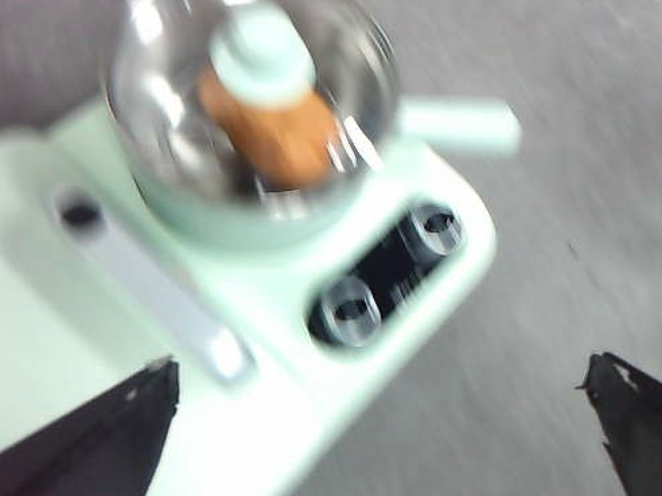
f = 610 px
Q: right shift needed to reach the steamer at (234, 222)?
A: No
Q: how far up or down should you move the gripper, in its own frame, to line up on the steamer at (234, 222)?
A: Down by 3.7 centimeters
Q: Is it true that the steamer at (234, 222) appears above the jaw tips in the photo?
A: Yes
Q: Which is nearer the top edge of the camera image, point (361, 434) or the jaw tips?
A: The jaw tips
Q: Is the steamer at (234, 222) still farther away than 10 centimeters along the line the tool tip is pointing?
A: Yes
